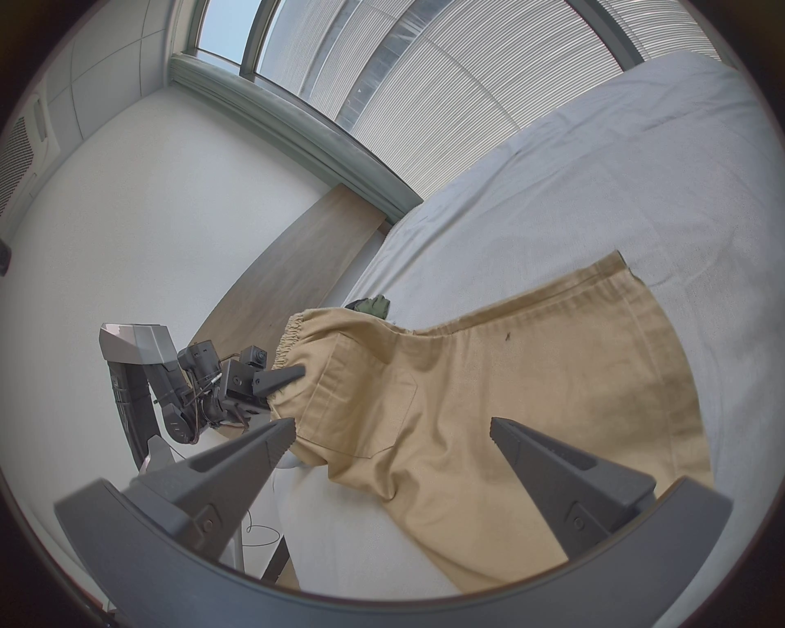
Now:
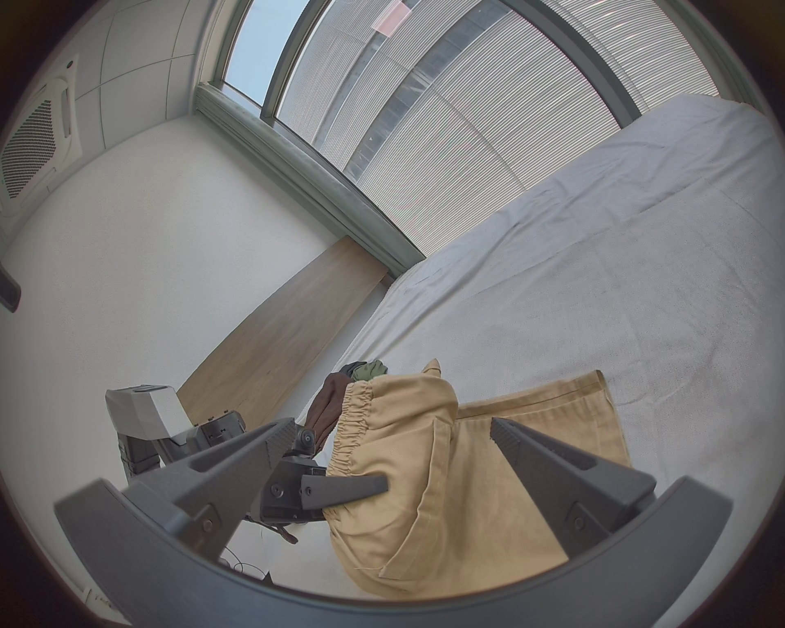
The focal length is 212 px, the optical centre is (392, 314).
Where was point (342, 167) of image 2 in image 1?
[332, 117]
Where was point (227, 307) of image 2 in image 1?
[223, 265]
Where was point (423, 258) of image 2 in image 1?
[422, 201]
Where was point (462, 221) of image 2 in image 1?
[461, 160]
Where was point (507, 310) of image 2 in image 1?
[513, 222]
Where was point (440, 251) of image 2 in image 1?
[439, 192]
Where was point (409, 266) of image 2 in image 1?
[407, 211]
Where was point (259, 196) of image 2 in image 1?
[246, 153]
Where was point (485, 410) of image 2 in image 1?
[498, 313]
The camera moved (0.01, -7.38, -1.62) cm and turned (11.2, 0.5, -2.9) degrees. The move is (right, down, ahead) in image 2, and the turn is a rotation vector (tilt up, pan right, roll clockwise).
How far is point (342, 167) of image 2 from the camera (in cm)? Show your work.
Match in image 1: (332, 117)
Lens distortion: too large to triangulate
Estimated depth ≈ 119.6 cm
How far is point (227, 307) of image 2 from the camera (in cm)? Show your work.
Match in image 1: (223, 265)
Lens distortion: too large to triangulate
Estimated depth ≈ 87.3 cm
